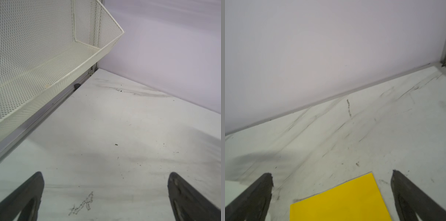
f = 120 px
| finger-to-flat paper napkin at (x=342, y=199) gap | 21 cm |
